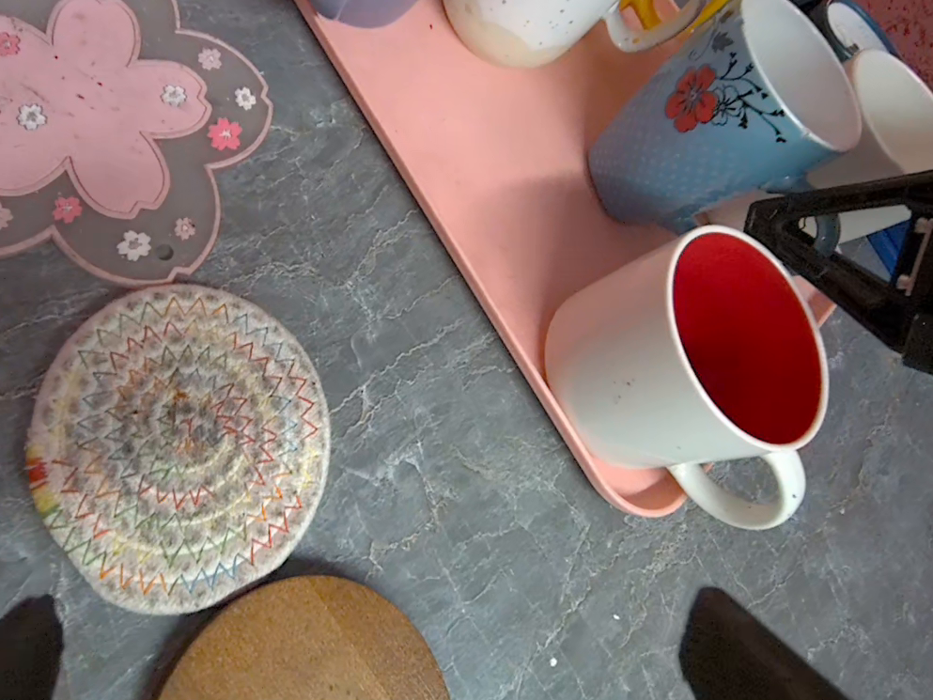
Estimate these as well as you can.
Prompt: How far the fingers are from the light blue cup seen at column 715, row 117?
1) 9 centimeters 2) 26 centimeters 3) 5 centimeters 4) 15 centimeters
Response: 2

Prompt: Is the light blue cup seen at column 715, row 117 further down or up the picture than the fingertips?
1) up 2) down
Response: 1

